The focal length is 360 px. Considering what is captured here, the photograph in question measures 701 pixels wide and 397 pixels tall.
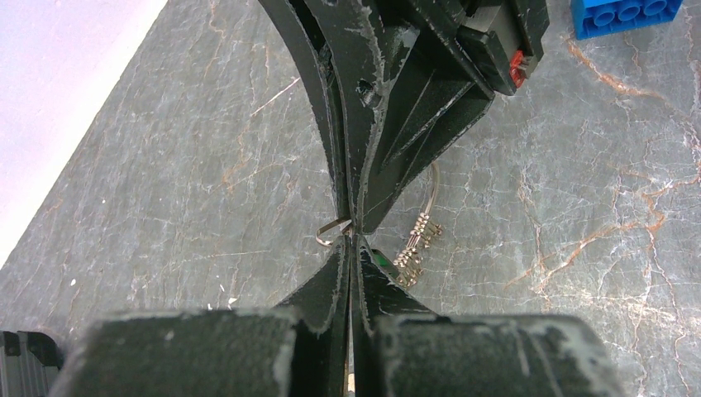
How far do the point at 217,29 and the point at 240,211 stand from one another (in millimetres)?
293

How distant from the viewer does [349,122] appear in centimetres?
11.6

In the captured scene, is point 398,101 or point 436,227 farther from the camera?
point 436,227

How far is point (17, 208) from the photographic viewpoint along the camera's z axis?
48.3cm

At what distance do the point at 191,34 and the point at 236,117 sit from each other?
7.97 inches

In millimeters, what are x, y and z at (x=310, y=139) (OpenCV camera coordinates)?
(-45, -60, 354)

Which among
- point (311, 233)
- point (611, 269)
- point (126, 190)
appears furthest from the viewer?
point (126, 190)

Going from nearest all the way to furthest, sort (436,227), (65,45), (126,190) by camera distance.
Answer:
(436,227)
(126,190)
(65,45)

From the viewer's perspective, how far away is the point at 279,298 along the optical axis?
30.0 cm

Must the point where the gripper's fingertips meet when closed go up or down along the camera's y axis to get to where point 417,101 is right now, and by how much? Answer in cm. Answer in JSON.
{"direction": "up", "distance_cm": 5.5}

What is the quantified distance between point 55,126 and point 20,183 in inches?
3.51

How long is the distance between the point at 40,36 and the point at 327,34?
0.58 metres

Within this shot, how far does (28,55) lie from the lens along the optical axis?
464 millimetres

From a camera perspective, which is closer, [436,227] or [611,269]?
[611,269]

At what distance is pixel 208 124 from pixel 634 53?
41.5 cm

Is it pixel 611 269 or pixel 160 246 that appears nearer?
pixel 611 269

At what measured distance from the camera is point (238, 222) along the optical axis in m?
0.35

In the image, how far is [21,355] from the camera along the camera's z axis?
1.055 ft

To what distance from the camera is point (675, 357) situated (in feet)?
0.65

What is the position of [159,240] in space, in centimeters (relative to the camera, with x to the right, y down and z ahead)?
(-20.7, 4.3, 37.6)

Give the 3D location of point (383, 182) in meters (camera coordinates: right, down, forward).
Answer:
(0.012, -0.007, 0.148)

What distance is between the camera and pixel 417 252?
27.3cm

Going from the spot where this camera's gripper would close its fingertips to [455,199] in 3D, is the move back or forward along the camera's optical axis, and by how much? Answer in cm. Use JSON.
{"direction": "forward", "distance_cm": 13.0}

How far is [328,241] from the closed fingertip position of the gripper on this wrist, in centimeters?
13.9

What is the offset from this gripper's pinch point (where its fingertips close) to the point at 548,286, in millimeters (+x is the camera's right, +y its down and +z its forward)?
(129, 39, 85)

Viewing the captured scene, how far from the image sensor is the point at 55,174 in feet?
1.64

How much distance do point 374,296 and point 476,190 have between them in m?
0.21
